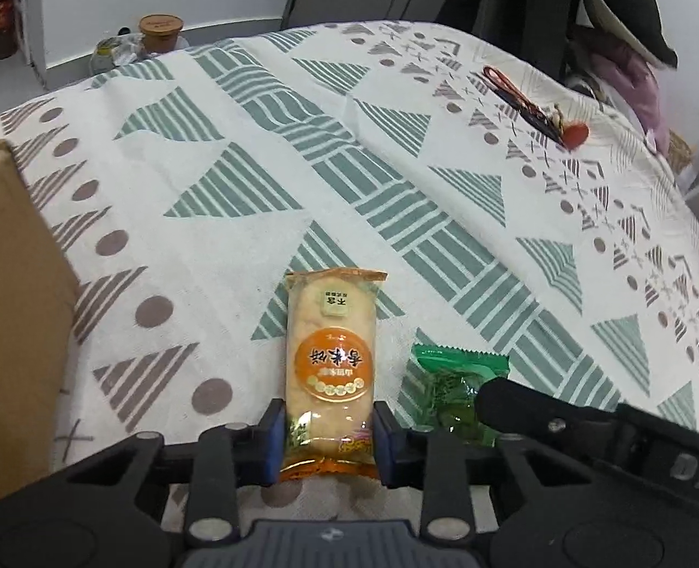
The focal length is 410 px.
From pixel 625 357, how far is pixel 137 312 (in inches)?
11.92

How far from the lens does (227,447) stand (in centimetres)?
8.6

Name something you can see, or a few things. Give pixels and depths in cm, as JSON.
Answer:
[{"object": "green snack packet", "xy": [453, 392], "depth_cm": 16.2}, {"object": "red tag", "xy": [575, 135], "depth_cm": 40.6}, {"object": "patterned tablecloth", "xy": [236, 179], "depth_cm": 22.6}, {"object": "orange rice-cracker packet", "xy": [329, 364], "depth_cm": 14.6}]

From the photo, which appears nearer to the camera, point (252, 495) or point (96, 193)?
point (252, 495)

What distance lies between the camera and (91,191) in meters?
0.187

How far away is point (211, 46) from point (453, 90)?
9.57 inches

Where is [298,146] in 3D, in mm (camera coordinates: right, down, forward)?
(-33, -92, 258)

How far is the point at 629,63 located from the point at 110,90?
780 millimetres

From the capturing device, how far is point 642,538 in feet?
0.147

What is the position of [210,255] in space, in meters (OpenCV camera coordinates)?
(-0.068, -0.015, 0.190)

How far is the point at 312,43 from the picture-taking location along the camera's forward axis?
0.354 metres

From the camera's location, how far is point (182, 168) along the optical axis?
0.218 meters

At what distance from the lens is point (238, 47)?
0.319 meters

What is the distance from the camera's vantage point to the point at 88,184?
0.619ft

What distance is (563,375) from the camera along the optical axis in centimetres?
21.1

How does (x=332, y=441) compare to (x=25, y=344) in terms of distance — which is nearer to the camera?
(x=25, y=344)

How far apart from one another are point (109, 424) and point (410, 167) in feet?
0.796
